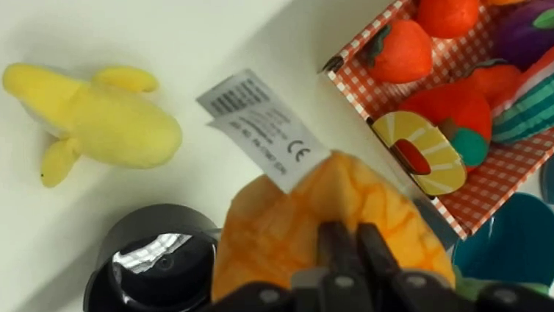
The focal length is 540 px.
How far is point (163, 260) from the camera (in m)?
0.46
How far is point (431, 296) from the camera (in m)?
0.12
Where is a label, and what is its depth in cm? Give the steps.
Position in the image: (256, 119)
Edge pixels: (241, 148), (285, 105)
Apparent size = √((285 − 241)² + (148 − 105)²) = 62 px
Actual size ≈ 2.1 cm
Depth = focal length × actual size / apparent size = 540 × 2.1 / 62 = 18.3 cm
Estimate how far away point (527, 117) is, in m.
0.43
